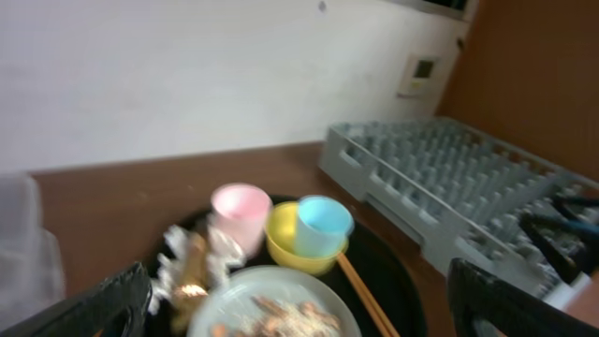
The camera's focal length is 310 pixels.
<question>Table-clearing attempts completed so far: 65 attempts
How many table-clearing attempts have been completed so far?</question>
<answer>So far, 65 attempts have been completed.</answer>
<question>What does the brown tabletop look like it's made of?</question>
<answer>Wood, or a wood-look surface</answer>
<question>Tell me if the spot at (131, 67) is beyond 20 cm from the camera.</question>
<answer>Yes.</answer>
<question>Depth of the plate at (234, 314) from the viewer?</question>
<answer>36.7 cm.</answer>
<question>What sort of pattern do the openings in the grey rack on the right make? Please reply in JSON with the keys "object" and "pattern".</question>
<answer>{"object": "grey rack", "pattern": "grid of repeated slots"}</answer>
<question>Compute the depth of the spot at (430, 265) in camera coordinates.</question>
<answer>52.1 cm.</answer>
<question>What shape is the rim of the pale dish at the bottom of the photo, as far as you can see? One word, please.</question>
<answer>Round</answer>
